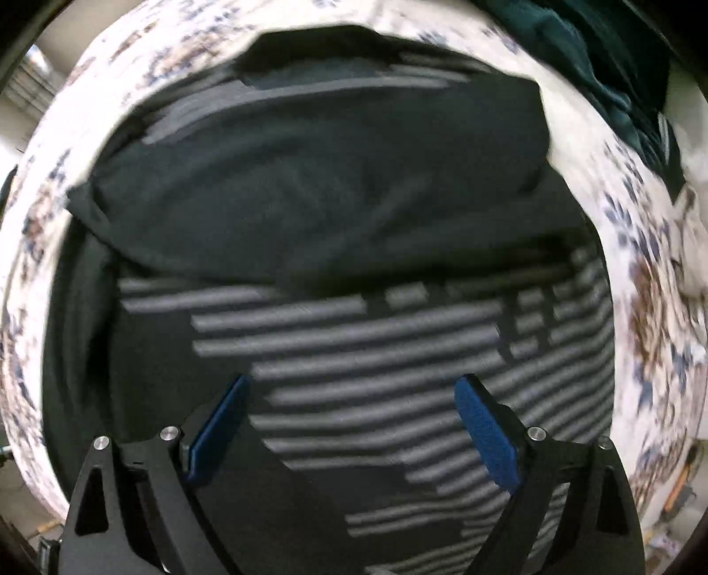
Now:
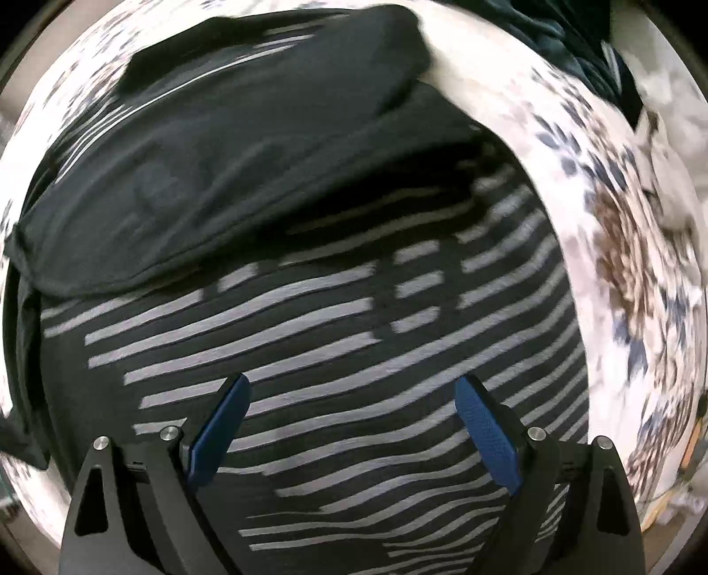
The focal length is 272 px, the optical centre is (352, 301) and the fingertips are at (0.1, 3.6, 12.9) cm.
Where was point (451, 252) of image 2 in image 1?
[547, 299]
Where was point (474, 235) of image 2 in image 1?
[562, 288]
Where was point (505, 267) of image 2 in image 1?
[578, 316]
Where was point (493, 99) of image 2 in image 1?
[580, 176]
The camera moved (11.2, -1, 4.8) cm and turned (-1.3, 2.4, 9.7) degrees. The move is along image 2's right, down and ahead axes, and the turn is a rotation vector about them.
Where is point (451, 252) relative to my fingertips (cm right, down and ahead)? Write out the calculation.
In image 1: (547, 299)
Lens distortion: too large to triangulate
Depth by eye ≈ 13.9 cm
Right of the camera ≈ 5.4 cm
Down from the camera ≈ -2.6 cm
Offset = (right, down, depth) − fingertips = (5.4, -2.6, 13.9) − (0.1, 3.6, 12.9) = (5.3, -6.2, 1.0) cm
Is that point where the fingertips would close? no
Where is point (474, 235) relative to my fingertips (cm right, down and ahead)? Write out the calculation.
In image 1: (562, 288)
Lens distortion: too large to triangulate
Depth by eye ≈ 14.1 cm
Right of the camera ≈ 7.0 cm
Down from the camera ≈ -3.8 cm
Offset = (right, down, depth) − fingertips = (7.0, -3.8, 14.1) − (0.1, 3.6, 12.9) = (6.9, -7.4, 1.2) cm
Is that point where the fingertips would close? no
